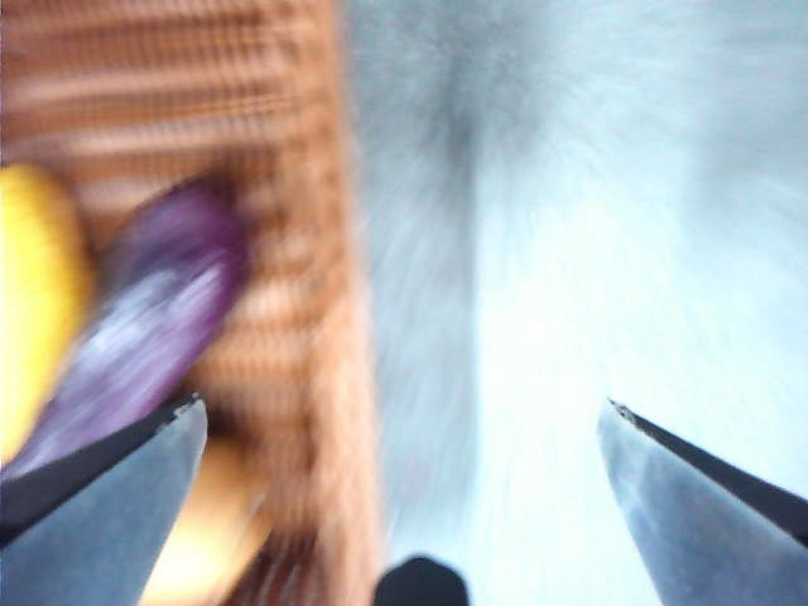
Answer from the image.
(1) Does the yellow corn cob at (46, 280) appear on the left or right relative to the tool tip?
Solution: left
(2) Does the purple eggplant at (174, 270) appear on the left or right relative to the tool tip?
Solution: left
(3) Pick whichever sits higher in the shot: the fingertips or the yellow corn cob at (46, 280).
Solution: the yellow corn cob at (46, 280)
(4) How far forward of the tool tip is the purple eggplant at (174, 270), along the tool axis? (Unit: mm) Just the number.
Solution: 44
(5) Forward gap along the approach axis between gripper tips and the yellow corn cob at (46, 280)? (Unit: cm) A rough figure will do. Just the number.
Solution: 7
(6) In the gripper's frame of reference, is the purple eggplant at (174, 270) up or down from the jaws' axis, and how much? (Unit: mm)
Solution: up 20
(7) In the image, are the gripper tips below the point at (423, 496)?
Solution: no
